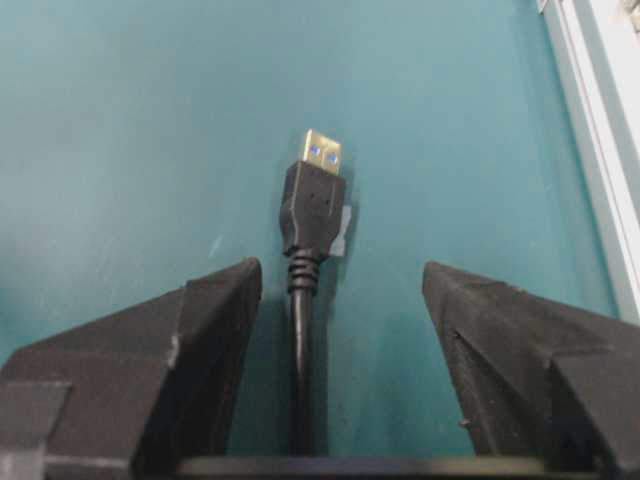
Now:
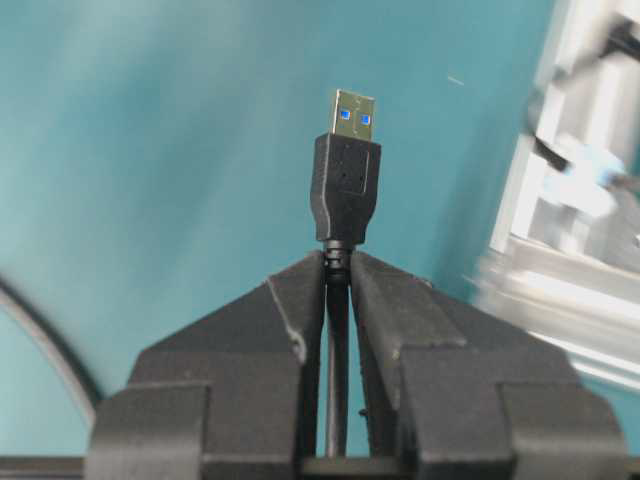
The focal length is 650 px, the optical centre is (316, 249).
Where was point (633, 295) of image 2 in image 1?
out of view
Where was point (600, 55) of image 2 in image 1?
out of view
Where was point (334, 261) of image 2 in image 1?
moved
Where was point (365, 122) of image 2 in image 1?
moved
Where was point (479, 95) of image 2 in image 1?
out of view
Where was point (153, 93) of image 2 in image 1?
out of view
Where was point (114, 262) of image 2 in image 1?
out of view
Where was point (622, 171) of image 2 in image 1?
out of view
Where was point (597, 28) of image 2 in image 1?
out of view
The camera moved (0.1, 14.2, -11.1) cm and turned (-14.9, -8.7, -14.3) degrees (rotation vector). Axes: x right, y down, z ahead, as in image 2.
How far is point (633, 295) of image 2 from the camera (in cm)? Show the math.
Same point in image 1: out of view, so can't triangulate
Depth ≈ 19.6 cm
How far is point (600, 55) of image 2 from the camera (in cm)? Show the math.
Same point in image 1: out of view, so can't triangulate
Depth ≈ 22.4 cm
